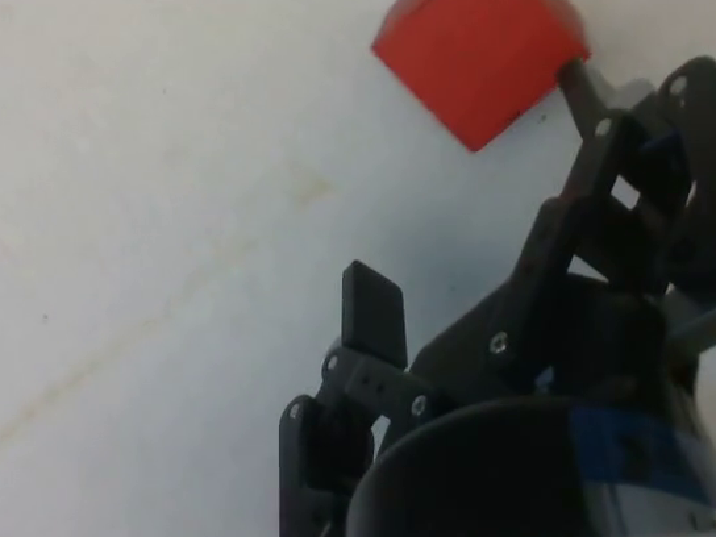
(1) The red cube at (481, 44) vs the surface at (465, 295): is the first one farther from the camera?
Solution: No.
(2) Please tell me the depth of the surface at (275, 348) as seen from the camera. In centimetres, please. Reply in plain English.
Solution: From the lens, the surface at (275, 348) is about 39.7 cm away.
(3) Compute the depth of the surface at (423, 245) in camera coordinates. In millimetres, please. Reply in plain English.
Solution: The surface at (423, 245) is at a depth of 353 mm.
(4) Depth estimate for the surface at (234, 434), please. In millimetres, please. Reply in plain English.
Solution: Measured from the camera, the surface at (234, 434) is 433 mm away.
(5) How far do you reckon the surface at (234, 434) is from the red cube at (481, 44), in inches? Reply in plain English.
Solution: The Euclidean distance from the surface at (234, 434) to the red cube at (481, 44) measures 10.4 in.
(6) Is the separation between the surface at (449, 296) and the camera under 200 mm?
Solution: No.
